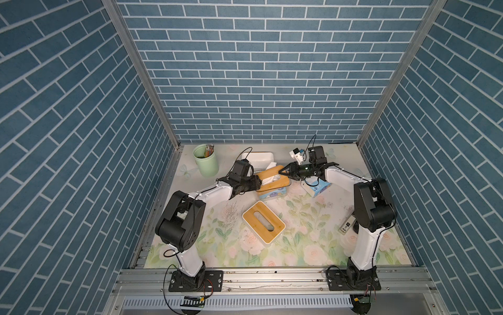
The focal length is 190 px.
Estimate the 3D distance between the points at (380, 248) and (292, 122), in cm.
75.6
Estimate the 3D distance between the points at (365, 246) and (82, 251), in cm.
88.1
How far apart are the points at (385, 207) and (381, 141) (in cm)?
66.1
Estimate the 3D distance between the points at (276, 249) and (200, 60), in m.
0.90
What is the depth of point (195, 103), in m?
1.04
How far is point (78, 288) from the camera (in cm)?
59.6
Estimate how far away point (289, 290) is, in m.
0.74
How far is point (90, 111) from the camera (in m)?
0.64
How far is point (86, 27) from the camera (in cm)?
61.8
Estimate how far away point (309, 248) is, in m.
0.84
